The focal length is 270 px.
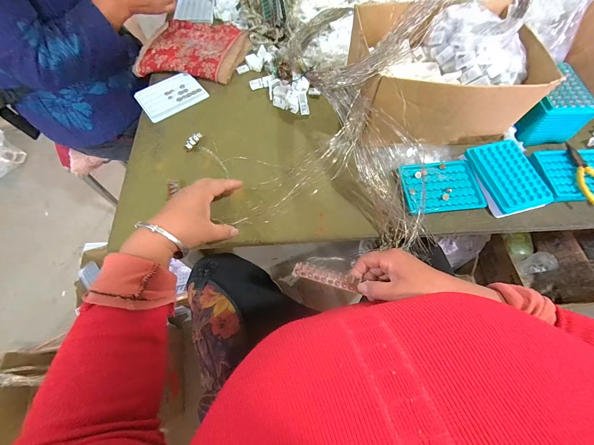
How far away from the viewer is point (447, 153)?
50.4cm

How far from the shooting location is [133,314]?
11.41 inches

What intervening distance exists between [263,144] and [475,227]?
0.403 m

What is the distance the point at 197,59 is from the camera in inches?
23.25

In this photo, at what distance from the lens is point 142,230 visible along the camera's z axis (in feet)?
1.044

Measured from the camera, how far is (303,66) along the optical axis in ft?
1.528

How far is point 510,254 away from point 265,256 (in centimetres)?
96.5

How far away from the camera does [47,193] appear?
1.377 meters

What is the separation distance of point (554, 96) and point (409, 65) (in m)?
0.269

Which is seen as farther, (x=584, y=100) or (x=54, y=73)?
(x=54, y=73)

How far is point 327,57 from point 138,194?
0.486 meters

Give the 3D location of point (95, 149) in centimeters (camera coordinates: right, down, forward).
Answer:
(-57.2, -20.8, 75.0)

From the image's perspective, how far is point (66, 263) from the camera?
1211mm

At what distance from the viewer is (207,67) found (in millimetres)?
580

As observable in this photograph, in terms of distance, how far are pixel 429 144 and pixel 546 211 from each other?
0.225 metres

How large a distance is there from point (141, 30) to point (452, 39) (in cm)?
197.3

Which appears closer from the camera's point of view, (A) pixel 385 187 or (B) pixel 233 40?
(A) pixel 385 187

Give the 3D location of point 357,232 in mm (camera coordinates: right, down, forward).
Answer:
(99, 17, 436)

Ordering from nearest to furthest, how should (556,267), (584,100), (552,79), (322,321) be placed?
(322,321), (552,79), (584,100), (556,267)

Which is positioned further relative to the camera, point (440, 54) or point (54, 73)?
point (54, 73)

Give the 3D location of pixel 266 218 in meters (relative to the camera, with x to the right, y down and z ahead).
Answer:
(-0.052, -0.007, 0.443)

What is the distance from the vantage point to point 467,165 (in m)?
0.475

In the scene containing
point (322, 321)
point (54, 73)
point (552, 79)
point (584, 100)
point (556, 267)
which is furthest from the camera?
point (556, 267)
